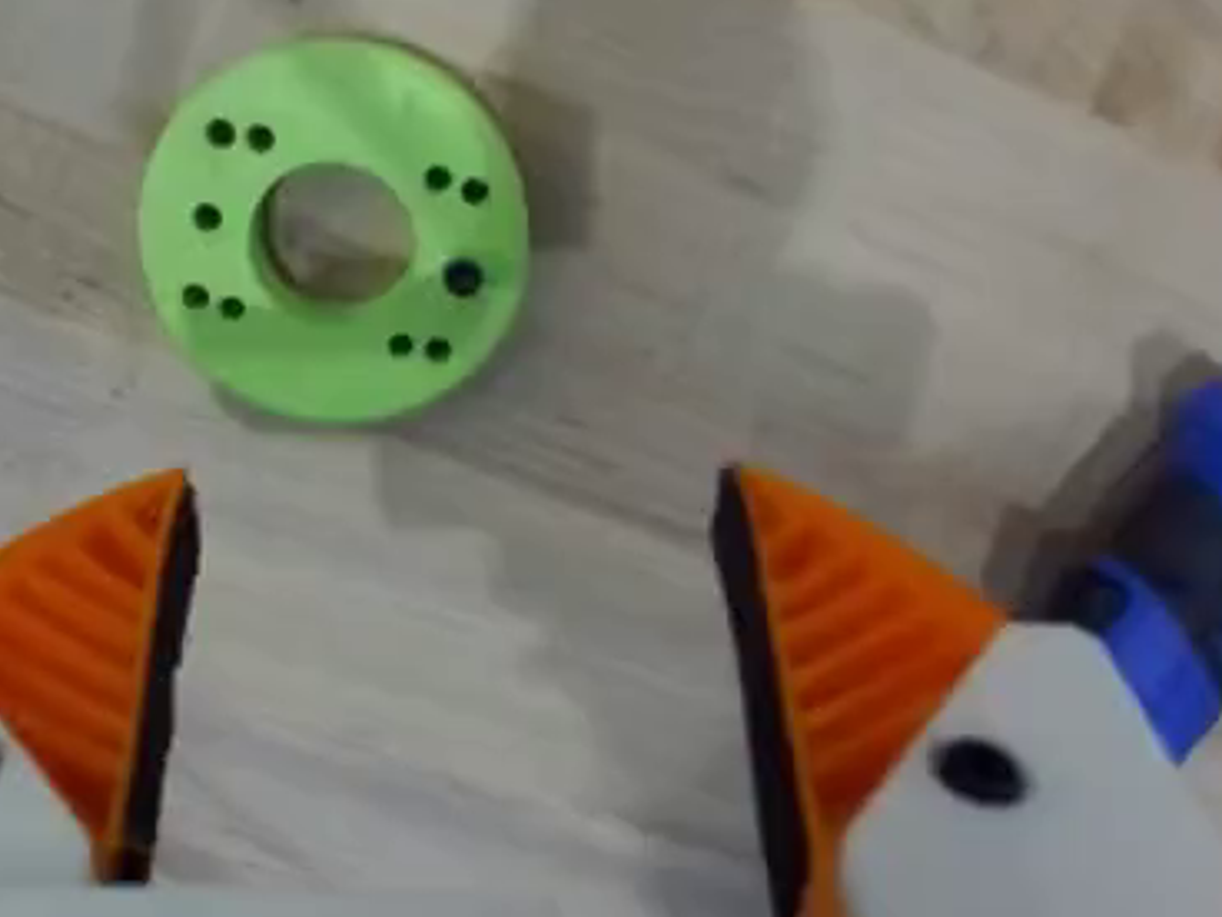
Does the green disc @ x=350, y=104 have a width larger than 200 millimeters?
Answer: no
For this photo, is the green disc @ x=350, y=104 or the small black screw @ x=977, y=769 closer to the camera?
Answer: the small black screw
Say how far the small black screw @ x=977, y=769 is from the green disc @ x=350, y=104.
Answer: 198 millimeters
